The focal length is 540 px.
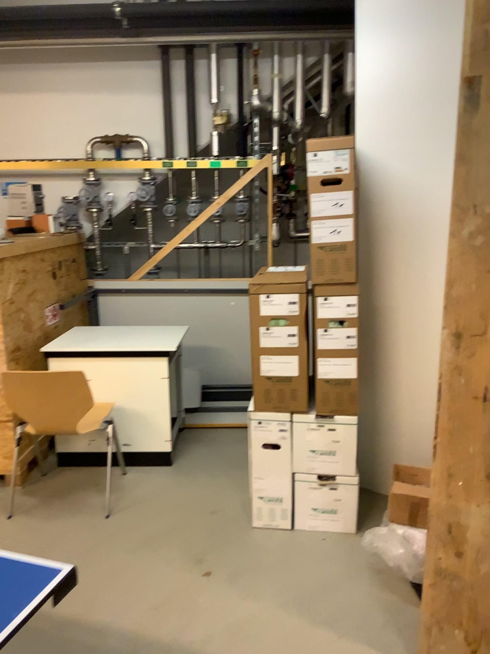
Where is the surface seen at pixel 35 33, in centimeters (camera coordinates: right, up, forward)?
(-145, 200, 378)

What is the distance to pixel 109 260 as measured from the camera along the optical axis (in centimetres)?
492

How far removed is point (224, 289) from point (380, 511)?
2110 millimetres

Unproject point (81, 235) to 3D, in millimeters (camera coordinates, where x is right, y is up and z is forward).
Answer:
(-1383, 722, 4621)

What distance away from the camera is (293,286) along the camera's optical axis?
2.54m

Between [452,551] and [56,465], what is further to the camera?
[56,465]

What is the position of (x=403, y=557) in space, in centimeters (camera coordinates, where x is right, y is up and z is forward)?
(67, -100, 230)

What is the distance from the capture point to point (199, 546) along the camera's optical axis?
2.56 metres

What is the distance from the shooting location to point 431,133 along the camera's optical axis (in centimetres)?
237

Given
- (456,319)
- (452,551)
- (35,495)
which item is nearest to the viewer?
(456,319)

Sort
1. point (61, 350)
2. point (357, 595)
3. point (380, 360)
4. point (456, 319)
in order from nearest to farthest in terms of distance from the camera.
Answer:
point (456, 319) → point (357, 595) → point (380, 360) → point (61, 350)

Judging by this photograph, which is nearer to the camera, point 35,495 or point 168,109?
point 35,495

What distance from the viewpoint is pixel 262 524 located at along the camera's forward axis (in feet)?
8.75

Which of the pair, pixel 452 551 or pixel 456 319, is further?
pixel 452 551

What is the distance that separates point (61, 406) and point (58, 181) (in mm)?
2574

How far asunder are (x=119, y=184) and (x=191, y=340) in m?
1.59

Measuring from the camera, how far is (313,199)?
2326 millimetres

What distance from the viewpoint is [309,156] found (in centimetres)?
232

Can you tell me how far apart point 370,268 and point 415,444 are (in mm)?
926

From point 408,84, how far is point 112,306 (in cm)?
283

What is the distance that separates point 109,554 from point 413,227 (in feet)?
6.75

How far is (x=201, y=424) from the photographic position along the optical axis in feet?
13.1

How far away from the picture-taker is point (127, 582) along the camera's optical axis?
2326mm
